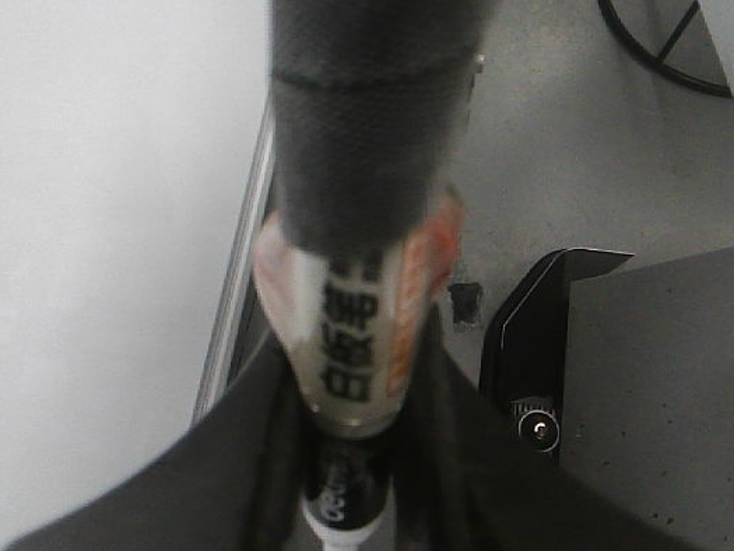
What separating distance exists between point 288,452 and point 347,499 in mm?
28

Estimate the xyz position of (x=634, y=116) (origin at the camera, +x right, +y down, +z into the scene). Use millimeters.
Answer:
(481, -287, 1235)

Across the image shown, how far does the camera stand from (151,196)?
1.183ft

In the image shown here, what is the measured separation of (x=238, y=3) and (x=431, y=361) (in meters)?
0.366

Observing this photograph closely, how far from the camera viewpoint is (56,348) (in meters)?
0.322

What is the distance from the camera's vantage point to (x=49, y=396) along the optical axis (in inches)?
12.60

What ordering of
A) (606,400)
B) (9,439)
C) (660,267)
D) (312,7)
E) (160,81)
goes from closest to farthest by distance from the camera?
(312,7) → (9,439) → (160,81) → (660,267) → (606,400)

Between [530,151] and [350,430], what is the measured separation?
3.919 ft

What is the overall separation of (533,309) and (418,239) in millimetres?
949

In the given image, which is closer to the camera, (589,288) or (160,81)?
(160,81)

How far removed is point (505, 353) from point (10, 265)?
79.8cm

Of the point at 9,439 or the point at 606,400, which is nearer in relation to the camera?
the point at 9,439

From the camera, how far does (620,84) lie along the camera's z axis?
1254mm

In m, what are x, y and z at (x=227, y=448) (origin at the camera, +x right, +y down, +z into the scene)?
(-0.016, 0.020, 0.080)

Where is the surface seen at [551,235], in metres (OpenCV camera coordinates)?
(0.318, -0.069, 1.188)

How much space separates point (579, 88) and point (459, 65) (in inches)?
51.10

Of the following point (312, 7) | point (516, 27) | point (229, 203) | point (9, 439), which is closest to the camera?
point (312, 7)

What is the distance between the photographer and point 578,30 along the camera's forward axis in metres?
1.293

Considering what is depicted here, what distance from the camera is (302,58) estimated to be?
62 millimetres

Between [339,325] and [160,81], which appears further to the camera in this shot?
[160,81]

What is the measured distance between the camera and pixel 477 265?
118.2 centimetres

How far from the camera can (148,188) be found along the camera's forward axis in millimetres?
359

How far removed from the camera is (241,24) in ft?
1.355
